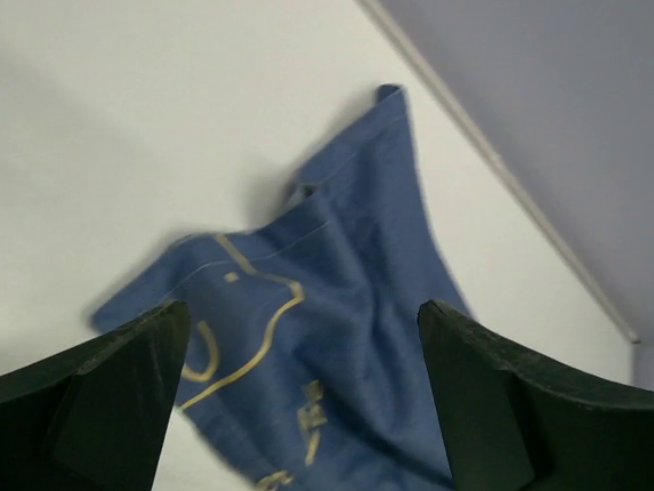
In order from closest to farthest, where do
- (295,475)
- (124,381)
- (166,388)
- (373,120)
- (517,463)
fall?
(517,463), (124,381), (166,388), (295,475), (373,120)

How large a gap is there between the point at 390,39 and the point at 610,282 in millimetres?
533

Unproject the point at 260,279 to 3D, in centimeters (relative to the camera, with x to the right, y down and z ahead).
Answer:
(-4.5, 2.3, 30.5)

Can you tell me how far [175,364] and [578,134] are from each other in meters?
0.521

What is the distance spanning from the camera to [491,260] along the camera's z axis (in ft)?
1.756

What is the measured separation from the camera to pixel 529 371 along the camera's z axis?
8.5cm

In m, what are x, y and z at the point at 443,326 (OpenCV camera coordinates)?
(0.033, 0.023, 0.126)

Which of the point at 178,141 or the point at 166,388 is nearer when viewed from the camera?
the point at 166,388

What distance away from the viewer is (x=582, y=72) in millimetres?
446

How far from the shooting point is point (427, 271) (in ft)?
1.363

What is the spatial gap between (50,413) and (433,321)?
0.103 m

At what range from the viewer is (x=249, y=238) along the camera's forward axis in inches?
12.14

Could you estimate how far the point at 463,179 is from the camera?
1.734 ft

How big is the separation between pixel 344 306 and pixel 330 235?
4.9cm

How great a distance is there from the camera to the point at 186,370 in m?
0.261

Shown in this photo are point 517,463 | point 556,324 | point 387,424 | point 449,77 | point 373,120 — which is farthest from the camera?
point 556,324

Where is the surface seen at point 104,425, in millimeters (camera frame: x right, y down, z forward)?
(-47, 38, 92)

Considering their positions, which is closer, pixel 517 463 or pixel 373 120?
pixel 517 463

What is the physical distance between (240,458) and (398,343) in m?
0.143

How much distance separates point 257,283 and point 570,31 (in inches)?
14.60

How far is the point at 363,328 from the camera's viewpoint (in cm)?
30.5

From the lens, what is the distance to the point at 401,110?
0.421 metres

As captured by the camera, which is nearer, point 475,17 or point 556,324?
point 475,17
